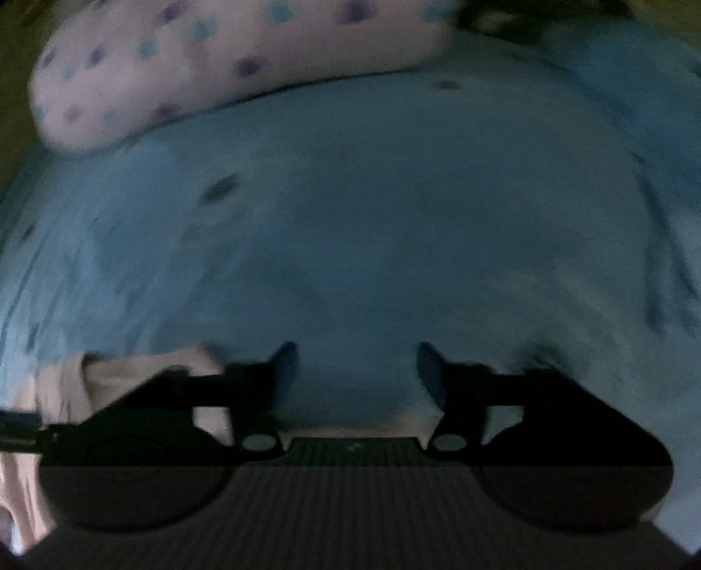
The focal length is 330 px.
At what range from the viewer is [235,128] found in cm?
43.6

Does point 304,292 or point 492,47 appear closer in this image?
point 304,292

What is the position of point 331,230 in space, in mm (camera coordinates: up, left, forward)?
(45, 24, 294)

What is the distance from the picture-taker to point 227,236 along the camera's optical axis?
32.0 centimetres

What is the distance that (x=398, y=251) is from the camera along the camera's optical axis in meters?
0.264

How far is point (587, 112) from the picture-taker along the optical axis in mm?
335

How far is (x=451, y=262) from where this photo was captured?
0.248 m

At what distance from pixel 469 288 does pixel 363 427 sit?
0.406 feet

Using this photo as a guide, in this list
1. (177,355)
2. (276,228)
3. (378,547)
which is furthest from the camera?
(276,228)

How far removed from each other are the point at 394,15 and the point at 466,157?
26.2 cm

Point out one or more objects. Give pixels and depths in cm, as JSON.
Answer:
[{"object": "pink garment", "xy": [131, 368], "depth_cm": 23.9}, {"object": "blue sheet", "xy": [372, 219], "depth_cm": 29.0}]

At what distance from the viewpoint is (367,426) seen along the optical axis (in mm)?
187

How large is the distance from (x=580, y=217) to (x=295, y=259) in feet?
0.872

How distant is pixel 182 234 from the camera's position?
0.338 meters

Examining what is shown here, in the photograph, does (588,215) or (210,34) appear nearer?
(588,215)

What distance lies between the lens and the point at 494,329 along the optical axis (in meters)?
0.210

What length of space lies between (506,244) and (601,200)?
0.132 meters

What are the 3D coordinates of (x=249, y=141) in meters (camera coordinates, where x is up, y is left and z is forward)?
(0.195, 0.153, 0.412)
